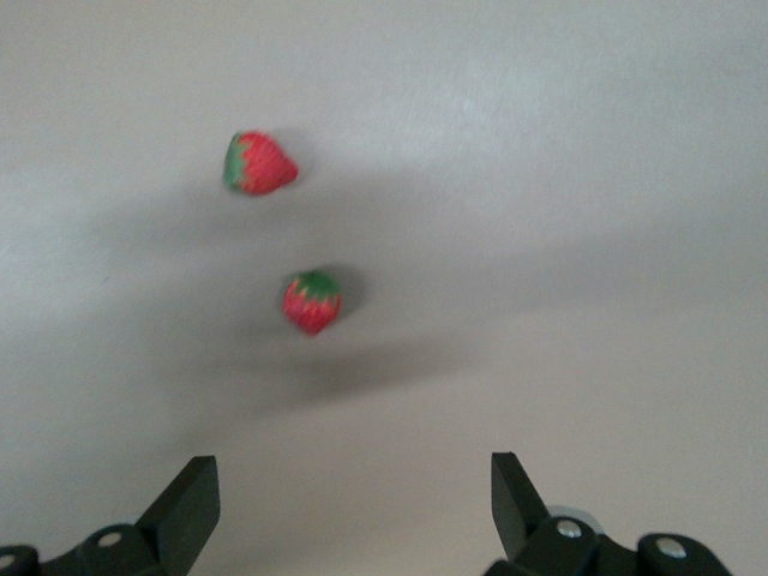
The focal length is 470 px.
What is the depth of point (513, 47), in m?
0.247
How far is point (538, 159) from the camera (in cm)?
26.3
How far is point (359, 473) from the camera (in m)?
0.314
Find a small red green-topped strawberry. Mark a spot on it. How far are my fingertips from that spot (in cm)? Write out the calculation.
Where the fingertips would meet: pixel (356, 459), depth ≈ 16.4 cm
Small red green-topped strawberry: pixel (313, 294), depth ≈ 25.9 cm
Ahead = object depth - fingertip depth = 25.9 - 16.4 = 9.5 cm
Right of the fingertips ≈ -3.0 cm
Down from the fingertips ≈ -5.7 cm
Total distance = √(ahead² + right² + down²) = √(9.5² + (-3.0)² + (-5.7)²) = 11.5 cm
